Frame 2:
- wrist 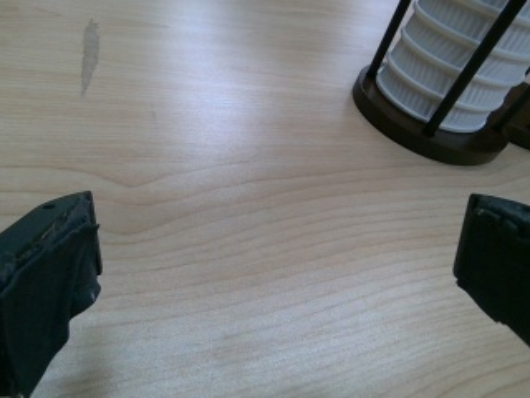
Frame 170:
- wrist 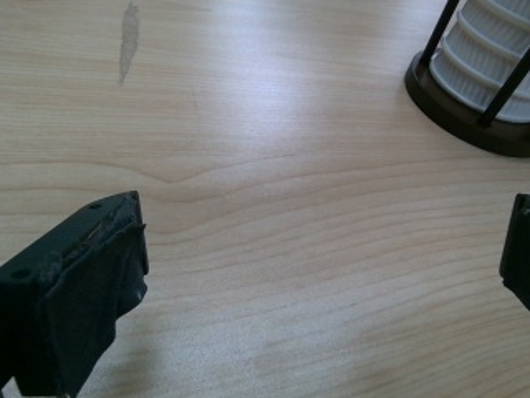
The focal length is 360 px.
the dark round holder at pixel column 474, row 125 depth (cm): 20
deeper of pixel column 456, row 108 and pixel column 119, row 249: pixel column 456, row 108
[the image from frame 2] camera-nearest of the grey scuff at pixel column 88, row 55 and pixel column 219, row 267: pixel column 219, row 267
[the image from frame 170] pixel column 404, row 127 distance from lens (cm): 20
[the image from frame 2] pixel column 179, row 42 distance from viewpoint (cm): 25
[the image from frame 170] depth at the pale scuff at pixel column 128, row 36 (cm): 21
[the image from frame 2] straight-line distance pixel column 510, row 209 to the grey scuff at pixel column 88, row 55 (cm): 22
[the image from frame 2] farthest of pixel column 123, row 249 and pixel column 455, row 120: pixel column 455, row 120
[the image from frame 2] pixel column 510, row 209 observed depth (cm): 8
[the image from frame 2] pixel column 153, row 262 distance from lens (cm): 13
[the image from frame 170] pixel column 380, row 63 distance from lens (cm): 25
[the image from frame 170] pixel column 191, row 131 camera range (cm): 17
